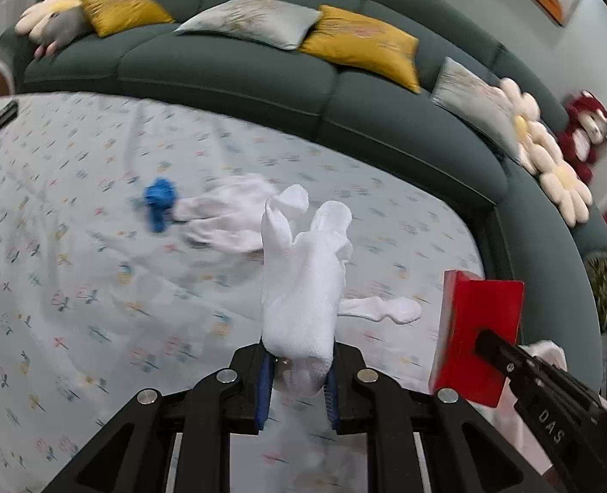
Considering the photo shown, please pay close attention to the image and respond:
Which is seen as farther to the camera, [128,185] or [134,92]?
[134,92]

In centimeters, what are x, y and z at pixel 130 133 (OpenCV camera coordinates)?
(-22.8, -15.3, 27.5)

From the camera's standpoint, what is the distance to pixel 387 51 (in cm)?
70.6

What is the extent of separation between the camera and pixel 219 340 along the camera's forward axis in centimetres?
18.9

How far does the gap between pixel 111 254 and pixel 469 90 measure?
3.869ft

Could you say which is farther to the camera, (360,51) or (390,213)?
(360,51)

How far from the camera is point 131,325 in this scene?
0.560 ft

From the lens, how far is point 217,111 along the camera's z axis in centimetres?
68.2

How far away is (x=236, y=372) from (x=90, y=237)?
22.1 cm

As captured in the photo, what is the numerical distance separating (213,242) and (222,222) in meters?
0.02

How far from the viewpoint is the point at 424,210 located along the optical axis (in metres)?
0.36

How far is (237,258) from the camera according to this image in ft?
0.76

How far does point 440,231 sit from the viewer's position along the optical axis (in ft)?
1.13

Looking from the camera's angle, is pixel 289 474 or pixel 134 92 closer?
pixel 289 474

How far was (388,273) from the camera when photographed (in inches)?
10.73

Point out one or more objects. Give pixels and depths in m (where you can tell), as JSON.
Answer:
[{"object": "white glove", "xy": [301, 286], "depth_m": 0.102}, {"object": "floral tablecloth", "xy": [58, 278]}, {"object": "blue crumpled scrap", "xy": [160, 200], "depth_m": 0.217}]

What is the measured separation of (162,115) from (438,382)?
43.2 centimetres

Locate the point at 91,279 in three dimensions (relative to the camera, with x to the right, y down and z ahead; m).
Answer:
(-0.184, 0.026, 0.176)
